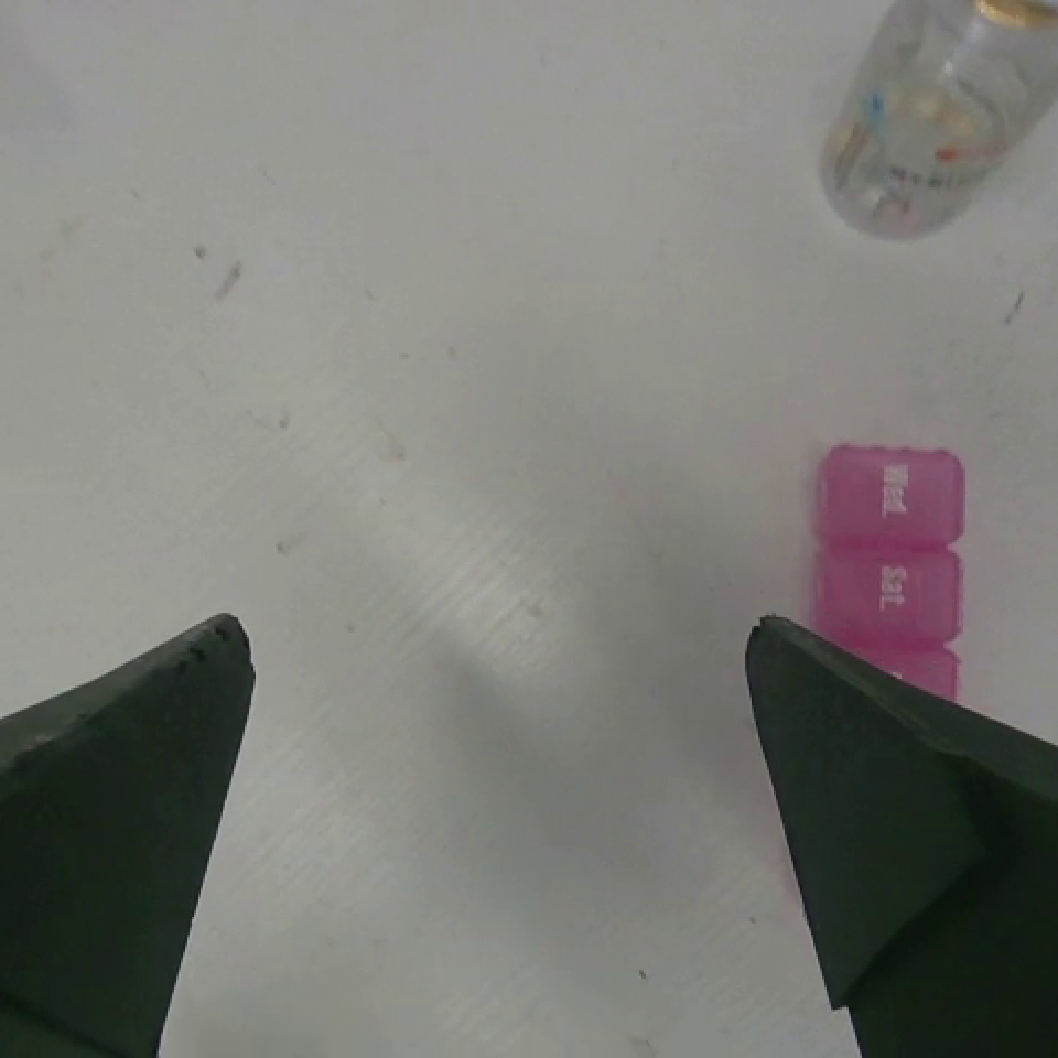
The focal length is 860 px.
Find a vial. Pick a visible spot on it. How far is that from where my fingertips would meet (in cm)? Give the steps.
Where the fingertips would meet: at (500, 637), depth ≈ 14.9 cm
Vial: at (962, 76), depth ≈ 21.1 cm
Forward = object depth - fingertip depth = 21.1 - 14.9 = 6.2 cm
Right of the fingertips ≈ 11.4 cm
Down from the fingertips ≈ -13.2 cm
Total distance = √(forward² + right² + down²) = √(6.2² + 11.4² + (-13.2)²) = 18.5 cm
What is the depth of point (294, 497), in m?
0.291
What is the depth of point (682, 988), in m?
0.258
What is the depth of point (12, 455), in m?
0.305
